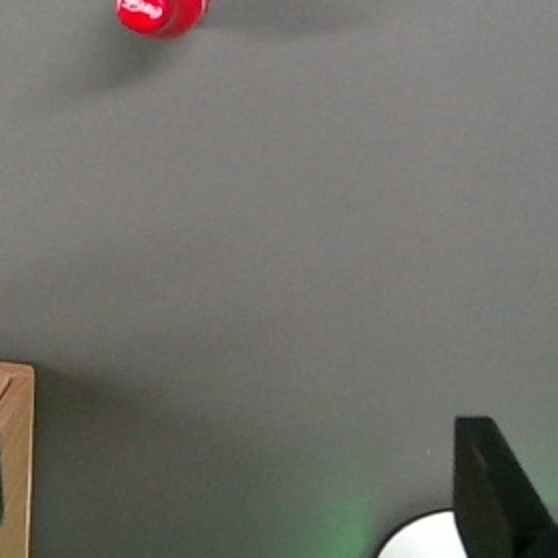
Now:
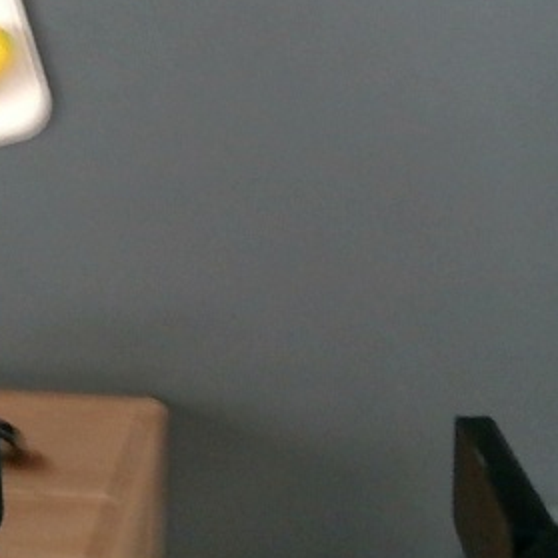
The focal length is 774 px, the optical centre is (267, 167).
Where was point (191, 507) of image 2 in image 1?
[66, 483]
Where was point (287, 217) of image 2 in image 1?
[176, 166]
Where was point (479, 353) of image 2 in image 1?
[392, 328]
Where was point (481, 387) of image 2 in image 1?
[393, 365]
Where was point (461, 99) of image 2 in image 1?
[382, 37]
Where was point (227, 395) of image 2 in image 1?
[106, 363]
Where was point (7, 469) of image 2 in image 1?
out of view
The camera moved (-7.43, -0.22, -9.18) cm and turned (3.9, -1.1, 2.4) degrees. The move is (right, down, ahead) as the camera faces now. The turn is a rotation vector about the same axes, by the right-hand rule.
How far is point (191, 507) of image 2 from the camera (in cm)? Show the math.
Same point in image 1: (66, 483)
Lens distortion: small
Corrected for the turn = (66, 483) rotated by (-3.9, 1.1, -2.4) degrees = (91, 553)
Disparity in x = 91 - 191 = -100 px
Pixels from centre = 91 - 267 = -176 px
Depth = (focal length * move right - pixels from centre * move ahead) / disparity = (774 * (-7.43) - (-176) * (-9.18)) / (-100) = (-5750.82 - 1615.68) / (-100) = -7366.5 / (-100) = 73.7 cm
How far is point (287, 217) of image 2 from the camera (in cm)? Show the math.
Same point in image 1: (176, 166)
Lens distortion: small
Corrected for the turn = (176, 166) rotated by (-3.9, 1.1, -2.4) degrees = (192, 222)
Disparity in x = 192 - 287 = -95 px
Pixels from centre = 192 - 267 = -75 px
Depth = (focal length * move right - pixels from centre * move ahead) / disparity = (774 * (-7.43) - (-75) * (-9.18)) / (-95) = (-5750.82 - 688.5) / (-95) = -6439.32 / (-95) = 67.8 cm
